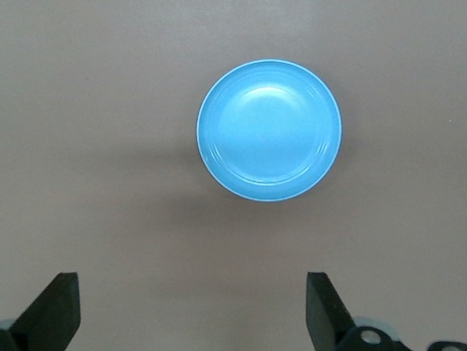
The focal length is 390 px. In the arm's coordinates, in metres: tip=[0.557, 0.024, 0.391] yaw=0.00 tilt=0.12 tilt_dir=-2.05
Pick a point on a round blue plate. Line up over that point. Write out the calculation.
Round blue plate: at (269, 120)
Where the gripper would land: (226, 124)
Error right in the image ≈ 0.060 m
Error up in the image ≈ 0.004 m
Image right, in the arm's axes = (cos(yaw), sin(yaw)) = (cos(0.00), sin(0.00)) = (1.000, 0.000)
Image up, in the arm's axes = (-sin(yaw), cos(yaw)) = (0.000, 1.000)
Move = error right · image right + error up · image up = 0.060 · (1.000, 0.000) + 0.004 · (0.000, 1.000) = (0.060, 0.004) m
Goal = tip + move = (0.557, 0.024) + (0.060, 0.004) = (0.617, 0.028) m
Length of the move = √(0.060² + 0.004²) = 0.060 m
Lined up already (within 0.02 m)? 0.060 ≥ 0.02, so no
